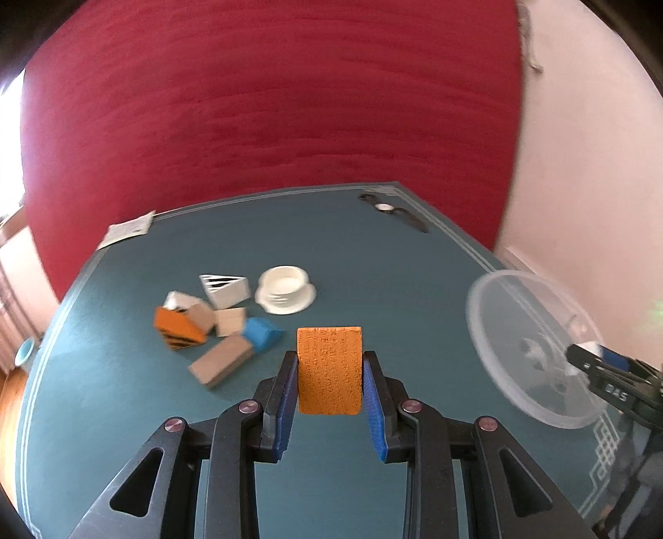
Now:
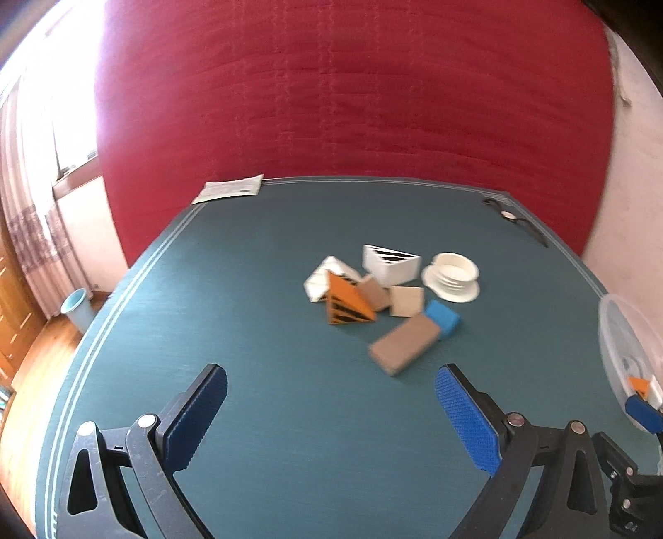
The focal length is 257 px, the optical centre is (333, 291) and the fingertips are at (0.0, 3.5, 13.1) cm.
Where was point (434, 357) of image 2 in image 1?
[251, 369]
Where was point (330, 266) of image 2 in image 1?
[168, 301]
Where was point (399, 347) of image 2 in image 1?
[213, 365]
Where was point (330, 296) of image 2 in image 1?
[159, 329]
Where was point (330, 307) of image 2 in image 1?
[162, 337]
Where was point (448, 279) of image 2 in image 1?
[272, 294]
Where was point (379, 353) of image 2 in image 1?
[196, 371]
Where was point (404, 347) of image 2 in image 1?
[216, 364]
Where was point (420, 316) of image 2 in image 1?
[235, 334]
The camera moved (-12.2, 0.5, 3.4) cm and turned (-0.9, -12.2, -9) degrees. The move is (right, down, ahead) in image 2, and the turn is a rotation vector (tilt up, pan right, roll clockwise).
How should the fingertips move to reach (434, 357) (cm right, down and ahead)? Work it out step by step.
Match in image 1: (251, 369)
Lens distortion: too large to triangulate
Depth ≈ 19.5 cm
Right of the camera ≈ 8.3 cm
Down from the camera ≈ 5.4 cm
Offset = (right, down, depth) - fingertips = (8.3, 5.4, 19.5) - (0.0, 3.5, 13.1) = (8.3, 1.9, 6.4) cm
Between the fingers? no
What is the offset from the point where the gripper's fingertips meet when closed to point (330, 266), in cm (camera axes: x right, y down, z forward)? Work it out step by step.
Match in image 1: (168, 301)
Lens distortion: too large to triangulate
Depth ≈ 24.3 cm
Right of the camera = (x - centre x) · depth / focal length = (330 - 333) · 24.3 / 257 = -0.3 cm
Down from the camera = (y - centre y) · depth / focal length = (266 - 291) · 24.3 / 257 = -2.4 cm
Offset = (right, down, depth) - fingertips = (-0.3, -2.4, 24.3) - (0.0, 3.5, 13.1) = (-0.3, -5.9, 11.2) cm
Between the fingers? no
